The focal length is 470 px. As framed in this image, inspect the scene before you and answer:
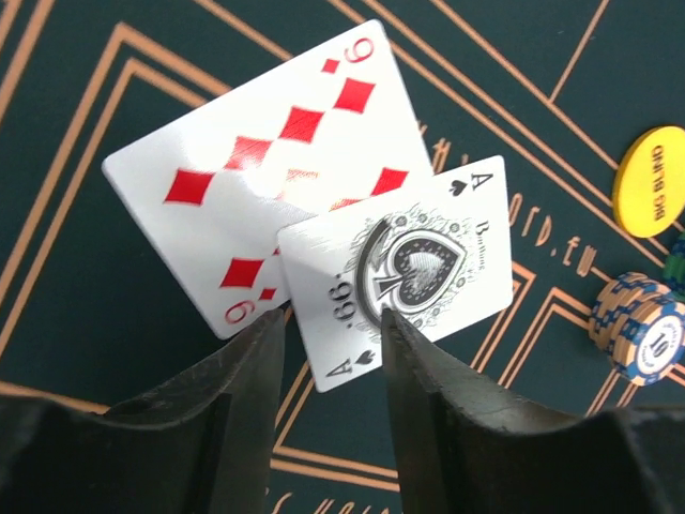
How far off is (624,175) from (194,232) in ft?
0.564

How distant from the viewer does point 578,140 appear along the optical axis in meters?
0.182

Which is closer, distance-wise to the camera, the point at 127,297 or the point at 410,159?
the point at 127,297

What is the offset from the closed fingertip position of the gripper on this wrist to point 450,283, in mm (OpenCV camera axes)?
(45, -18, 27)

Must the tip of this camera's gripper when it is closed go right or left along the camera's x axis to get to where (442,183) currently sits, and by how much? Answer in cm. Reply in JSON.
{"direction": "right", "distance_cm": 3.9}

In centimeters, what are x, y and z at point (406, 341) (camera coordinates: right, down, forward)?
(1.6, 2.1, 11.5)

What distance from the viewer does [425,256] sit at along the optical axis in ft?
0.547

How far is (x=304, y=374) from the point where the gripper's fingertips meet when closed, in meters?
0.020

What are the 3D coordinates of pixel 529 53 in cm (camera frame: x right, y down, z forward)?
(6.4, -7.0, 16.1)

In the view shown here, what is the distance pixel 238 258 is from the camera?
0.139 m

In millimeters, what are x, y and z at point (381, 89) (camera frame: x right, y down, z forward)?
(12, -51, 142)

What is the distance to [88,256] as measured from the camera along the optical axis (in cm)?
12.2

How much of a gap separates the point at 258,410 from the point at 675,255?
0.699 feet

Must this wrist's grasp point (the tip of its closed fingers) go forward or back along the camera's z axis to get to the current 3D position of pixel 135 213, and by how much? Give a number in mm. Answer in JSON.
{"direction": "back", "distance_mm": 24}

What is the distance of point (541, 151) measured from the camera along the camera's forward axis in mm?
175

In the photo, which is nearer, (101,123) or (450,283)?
(101,123)

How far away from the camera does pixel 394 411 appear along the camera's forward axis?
0.439 ft

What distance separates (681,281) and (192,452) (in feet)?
0.786

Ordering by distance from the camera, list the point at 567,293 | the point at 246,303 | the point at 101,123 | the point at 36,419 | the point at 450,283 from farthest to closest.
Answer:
the point at 567,293 → the point at 450,283 → the point at 246,303 → the point at 101,123 → the point at 36,419

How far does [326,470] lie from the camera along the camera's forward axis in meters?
0.177

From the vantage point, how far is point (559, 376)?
0.717 ft

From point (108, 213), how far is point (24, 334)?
40 mm

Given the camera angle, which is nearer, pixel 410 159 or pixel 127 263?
pixel 127 263

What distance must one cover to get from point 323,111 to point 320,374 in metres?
0.088

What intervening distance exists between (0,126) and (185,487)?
0.096 meters

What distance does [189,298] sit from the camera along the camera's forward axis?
0.136 m

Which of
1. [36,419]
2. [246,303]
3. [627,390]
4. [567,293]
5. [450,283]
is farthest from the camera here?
[627,390]
